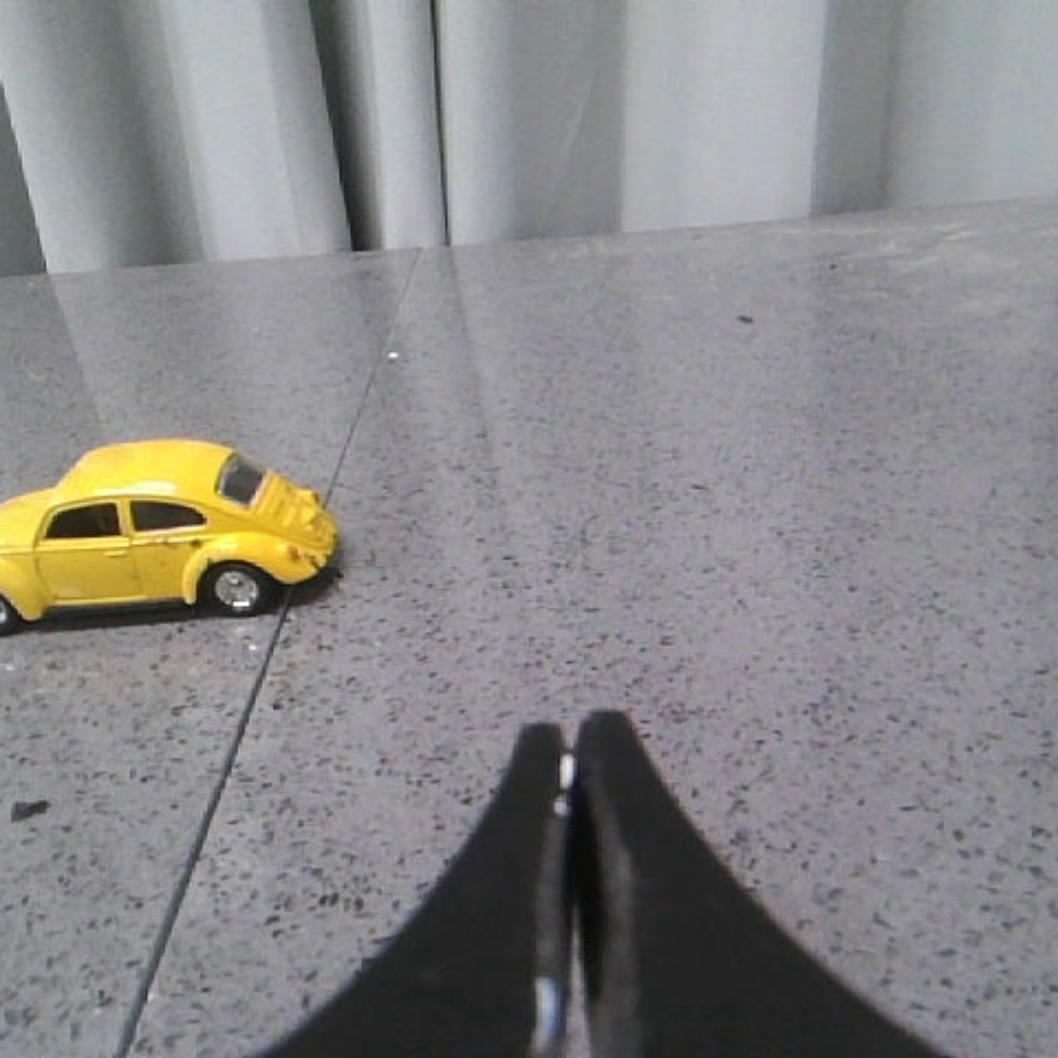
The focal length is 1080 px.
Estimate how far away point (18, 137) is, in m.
0.65
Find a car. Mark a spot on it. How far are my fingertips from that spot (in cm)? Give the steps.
Where the fingertips would meet: at (594, 801), depth ≈ 11.7 cm
Car: at (173, 519), depth ≈ 29.2 cm
Forward = object depth − fingertip depth = 29.2 − 11.7 = 17.5 cm
Right of the fingertips ≈ -10.8 cm
Down from the fingertips ≈ -2.8 cm
Total distance = √(forward² + right² + down²) = √(17.5² + (-10.8)² + (-2.8)²) = 20.8 cm
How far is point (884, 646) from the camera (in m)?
0.27
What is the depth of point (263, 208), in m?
0.67
